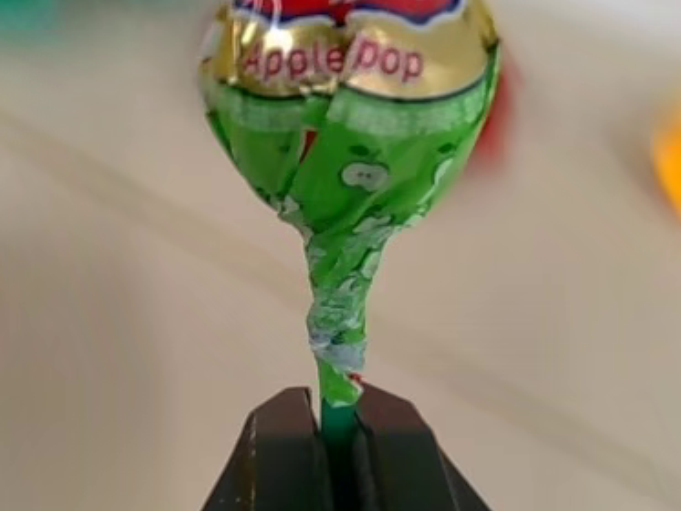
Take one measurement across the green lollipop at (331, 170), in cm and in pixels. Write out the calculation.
Real size ≈ 2.8 cm
Edge pixels: (206, 112), (424, 213)
Size in the image = √((424 - 206)² + (213 - 112)²) = 240 px
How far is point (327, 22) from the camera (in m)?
0.078
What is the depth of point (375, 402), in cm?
8.4
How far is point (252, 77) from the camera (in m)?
0.079
